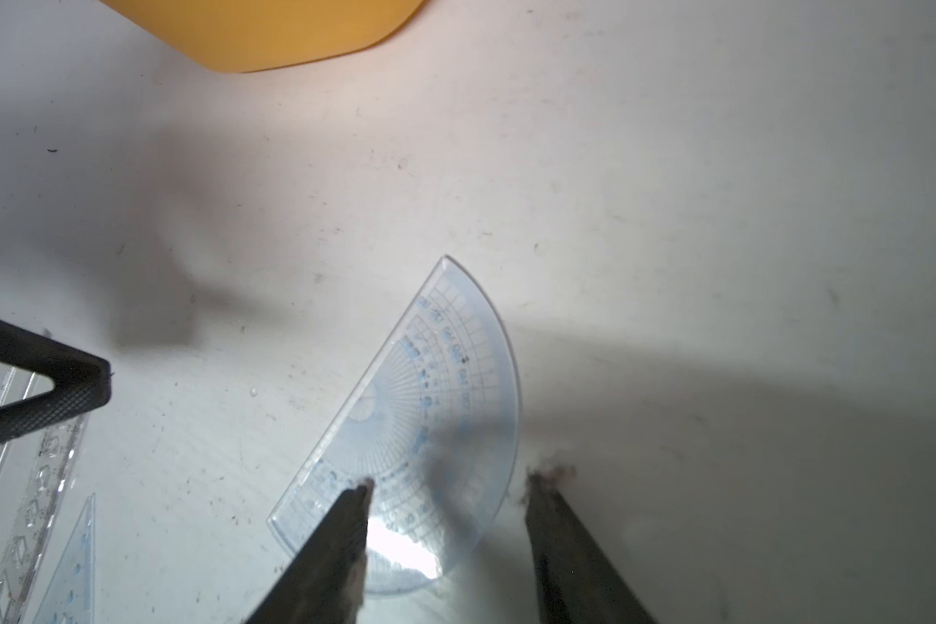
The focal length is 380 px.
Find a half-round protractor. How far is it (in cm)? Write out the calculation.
Location: (423, 431)
Opposite edges: (352, 393), (504, 494)
Span in the image = √((504 − 352)² + (494 − 393)²) = 182 px
True span ≈ 5.6 cm
Distance = focal length × true span ÷ span in the image = 380 × 5.6 ÷ 182 = 11.7 cm
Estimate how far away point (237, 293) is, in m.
0.15
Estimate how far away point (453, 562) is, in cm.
10.6
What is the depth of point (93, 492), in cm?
16.7
